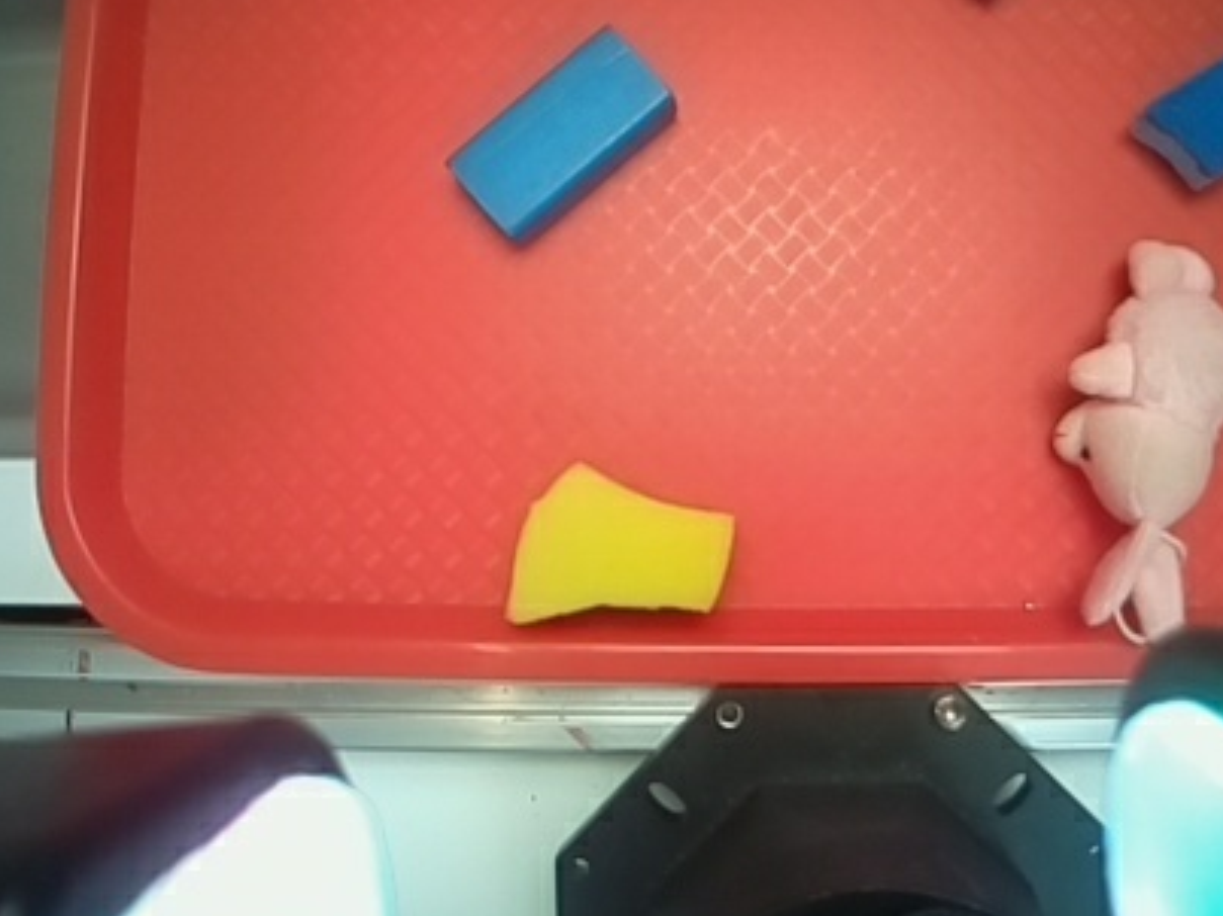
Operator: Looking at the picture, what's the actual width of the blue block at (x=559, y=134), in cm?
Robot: about 3.3 cm
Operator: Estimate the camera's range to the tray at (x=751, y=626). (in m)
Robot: about 0.279 m
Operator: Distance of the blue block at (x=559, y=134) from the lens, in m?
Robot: about 0.285 m
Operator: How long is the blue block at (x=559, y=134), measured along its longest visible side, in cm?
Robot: about 6.3 cm
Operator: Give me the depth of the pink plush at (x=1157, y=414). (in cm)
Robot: about 26.1 cm
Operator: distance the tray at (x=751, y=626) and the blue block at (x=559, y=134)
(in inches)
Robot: about 5.9 in
